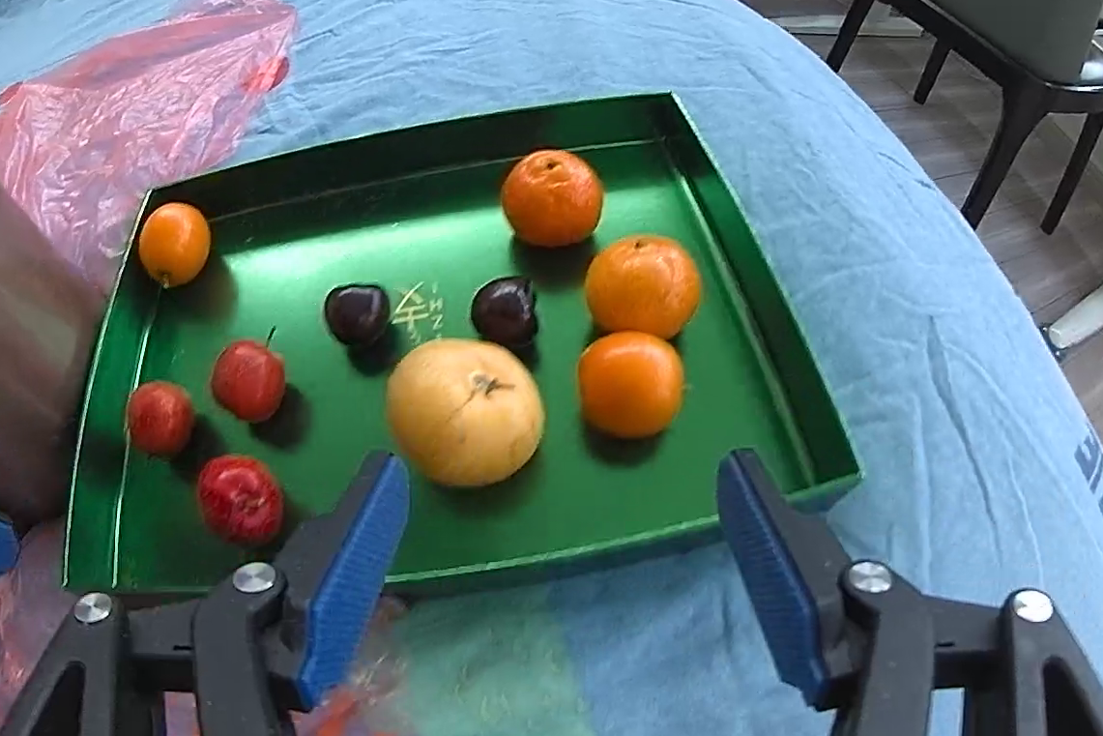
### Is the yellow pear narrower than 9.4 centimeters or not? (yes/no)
yes

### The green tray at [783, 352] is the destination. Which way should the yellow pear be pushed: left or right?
right

